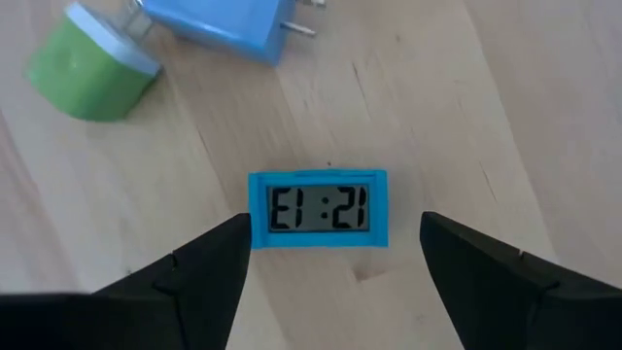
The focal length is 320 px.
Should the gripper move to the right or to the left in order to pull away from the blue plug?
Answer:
right
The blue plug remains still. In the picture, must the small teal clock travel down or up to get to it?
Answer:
up
